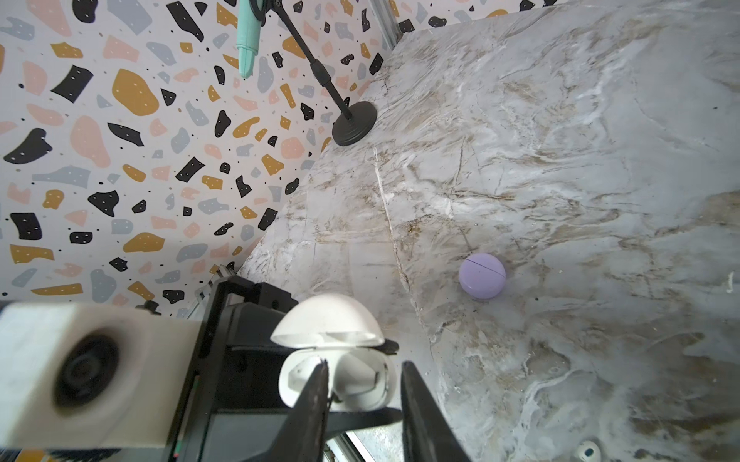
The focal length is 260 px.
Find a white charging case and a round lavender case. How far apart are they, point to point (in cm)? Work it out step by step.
White charging case: pixel (330, 326), depth: about 10.2 cm
Round lavender case: pixel (481, 275), depth: about 29.1 cm
Offset in the image plane: about 14.6 cm
Depth offset = 29.1 - 10.2 = 18.9 cm
Total distance = sqrt(offset in the image plane^2 + depth offset^2) = sqrt(14.6^2 + 18.9^2) = 23.9 cm
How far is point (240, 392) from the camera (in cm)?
12.7
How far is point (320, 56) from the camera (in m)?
0.626
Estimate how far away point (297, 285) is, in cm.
46.1
